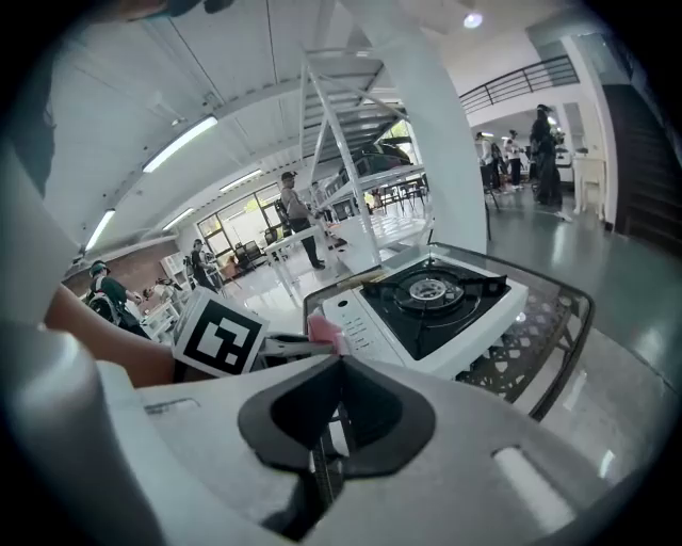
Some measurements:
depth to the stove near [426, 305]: 0.247 m
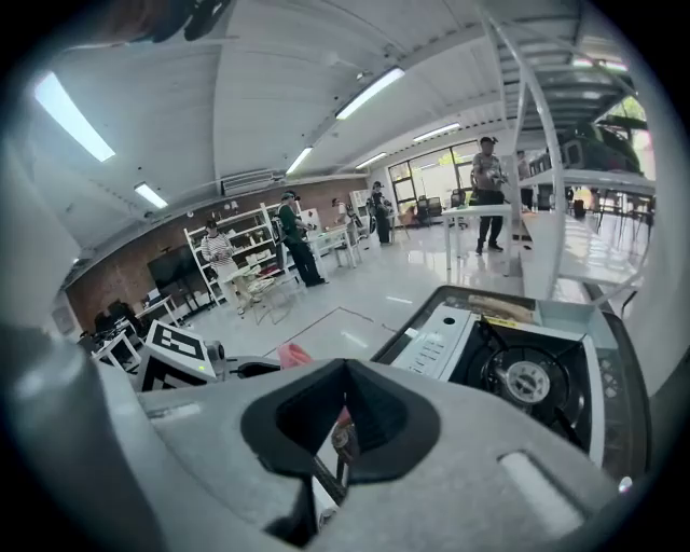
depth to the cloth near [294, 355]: 0.188 m
